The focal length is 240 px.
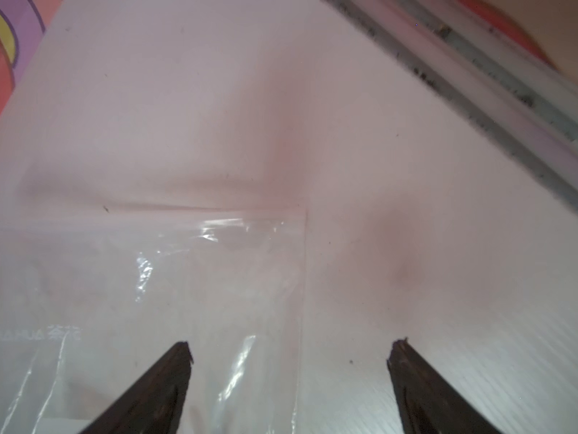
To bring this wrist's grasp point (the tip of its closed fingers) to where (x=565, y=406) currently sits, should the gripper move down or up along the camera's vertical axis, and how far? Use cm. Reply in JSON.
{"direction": "down", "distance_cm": 2.1}

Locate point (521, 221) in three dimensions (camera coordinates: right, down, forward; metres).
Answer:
(0.102, 0.002, 0.106)

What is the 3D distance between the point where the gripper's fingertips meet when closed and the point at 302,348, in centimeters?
4.6

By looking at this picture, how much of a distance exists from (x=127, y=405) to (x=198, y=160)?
0.131 metres

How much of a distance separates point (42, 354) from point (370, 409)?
0.895 feet

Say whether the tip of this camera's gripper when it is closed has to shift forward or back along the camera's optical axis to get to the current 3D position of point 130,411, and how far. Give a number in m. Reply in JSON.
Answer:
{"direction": "back", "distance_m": 0.031}

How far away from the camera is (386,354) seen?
0.121 metres

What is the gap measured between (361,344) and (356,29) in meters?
0.160

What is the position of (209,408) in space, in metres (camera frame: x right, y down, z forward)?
(-0.050, 0.114, 0.155)

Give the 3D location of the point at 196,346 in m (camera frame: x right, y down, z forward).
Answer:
(-0.061, 0.079, 0.160)

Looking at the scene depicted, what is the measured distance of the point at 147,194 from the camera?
17.9 centimetres

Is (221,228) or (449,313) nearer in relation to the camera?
(449,313)

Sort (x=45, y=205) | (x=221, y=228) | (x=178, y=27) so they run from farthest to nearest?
(x=45, y=205)
(x=178, y=27)
(x=221, y=228)

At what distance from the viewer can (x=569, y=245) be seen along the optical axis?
0.100 m

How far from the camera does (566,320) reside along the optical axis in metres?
0.099

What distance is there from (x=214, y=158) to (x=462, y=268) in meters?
0.150

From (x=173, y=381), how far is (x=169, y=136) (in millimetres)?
149

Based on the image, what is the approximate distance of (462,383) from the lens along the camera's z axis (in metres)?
0.110

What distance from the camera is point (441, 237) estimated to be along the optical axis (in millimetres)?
115

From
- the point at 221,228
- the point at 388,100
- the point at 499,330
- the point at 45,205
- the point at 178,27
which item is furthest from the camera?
the point at 45,205

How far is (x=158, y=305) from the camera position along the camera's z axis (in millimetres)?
171

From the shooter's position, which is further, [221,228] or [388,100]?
[221,228]

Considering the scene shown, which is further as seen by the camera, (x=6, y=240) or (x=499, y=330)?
(x=6, y=240)

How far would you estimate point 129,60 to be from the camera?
0.193 meters

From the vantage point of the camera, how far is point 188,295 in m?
0.163

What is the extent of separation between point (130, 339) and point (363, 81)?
22.5 cm

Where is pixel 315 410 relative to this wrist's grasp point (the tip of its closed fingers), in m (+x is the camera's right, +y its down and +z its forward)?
(0.015, 0.048, 0.037)
